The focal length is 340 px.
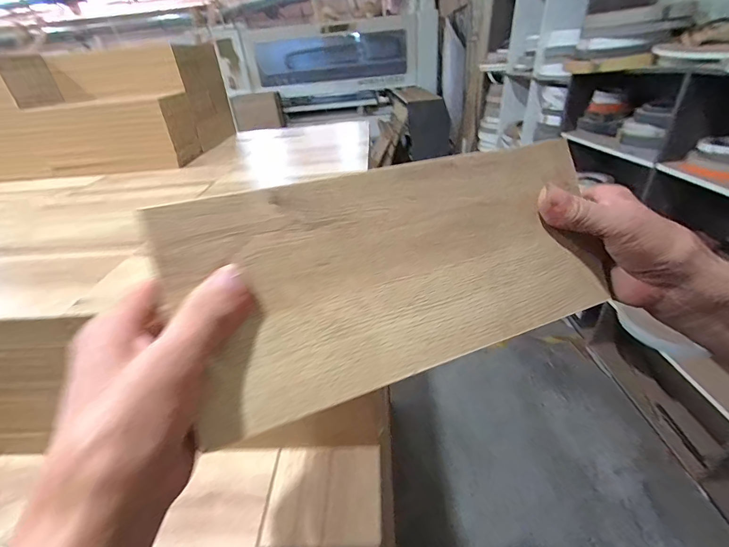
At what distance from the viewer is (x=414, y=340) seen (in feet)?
0.71

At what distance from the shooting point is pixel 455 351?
0.734 ft

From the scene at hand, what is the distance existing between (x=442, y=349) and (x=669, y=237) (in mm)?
170

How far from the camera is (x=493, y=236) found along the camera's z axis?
0.796ft

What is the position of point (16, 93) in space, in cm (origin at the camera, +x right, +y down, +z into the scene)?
(-76.7, -39.7, 75.8)

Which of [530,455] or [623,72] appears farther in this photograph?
[623,72]

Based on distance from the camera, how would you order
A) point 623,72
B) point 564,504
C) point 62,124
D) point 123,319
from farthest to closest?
point 623,72, point 564,504, point 62,124, point 123,319

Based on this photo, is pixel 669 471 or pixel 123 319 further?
pixel 669 471

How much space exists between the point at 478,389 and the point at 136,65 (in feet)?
6.67

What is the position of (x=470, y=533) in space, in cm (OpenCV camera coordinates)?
(43.2, 105.6, 139.9)

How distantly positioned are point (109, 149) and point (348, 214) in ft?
3.90

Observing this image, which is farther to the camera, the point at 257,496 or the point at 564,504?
the point at 564,504

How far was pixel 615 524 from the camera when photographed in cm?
140.5

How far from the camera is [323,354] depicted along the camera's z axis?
0.654 feet

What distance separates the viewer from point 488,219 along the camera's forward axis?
24.3 cm

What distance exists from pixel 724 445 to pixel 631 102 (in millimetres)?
1931

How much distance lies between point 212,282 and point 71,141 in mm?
1199

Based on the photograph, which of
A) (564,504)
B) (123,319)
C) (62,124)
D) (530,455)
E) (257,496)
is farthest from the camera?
(530,455)

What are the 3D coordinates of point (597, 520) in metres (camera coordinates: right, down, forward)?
(0.967, 1.024, 1.428)

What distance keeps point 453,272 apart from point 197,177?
0.71m

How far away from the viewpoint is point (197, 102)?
0.91m

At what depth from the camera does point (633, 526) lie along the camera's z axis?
1396mm

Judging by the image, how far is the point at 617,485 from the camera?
4.995ft
